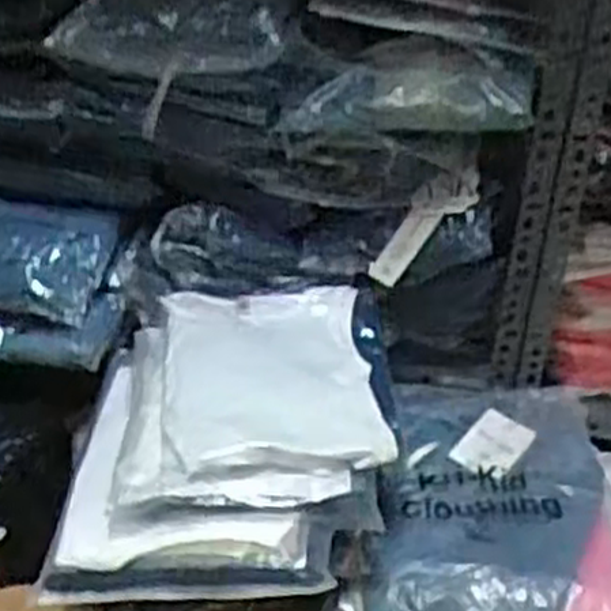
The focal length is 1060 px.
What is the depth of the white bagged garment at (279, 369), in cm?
106.0
